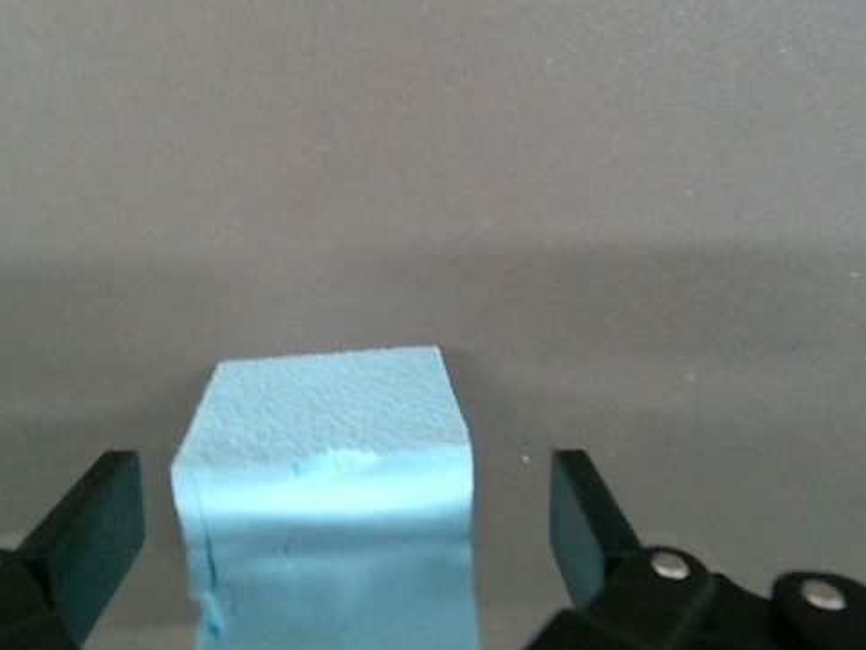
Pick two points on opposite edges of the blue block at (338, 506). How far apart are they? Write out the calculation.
Actual size ≈ 5.5 cm
Opposite edges: (179, 513), (471, 501)
Size in pixels = √((471 - 179)² + (513 - 501)²) = 292 px
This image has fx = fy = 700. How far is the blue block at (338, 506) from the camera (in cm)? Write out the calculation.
Distance from the camera = focal length × actual size / size in pixels = 700 × 5.5 / 292 = 13.2 cm
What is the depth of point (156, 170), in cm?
17.4
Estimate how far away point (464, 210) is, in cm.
18.2
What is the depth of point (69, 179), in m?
0.172
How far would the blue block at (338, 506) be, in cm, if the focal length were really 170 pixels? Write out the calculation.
Distance from the camera = focal length × actual size / size in pixels = 170 × 5.5 / 292 = 3.2 cm
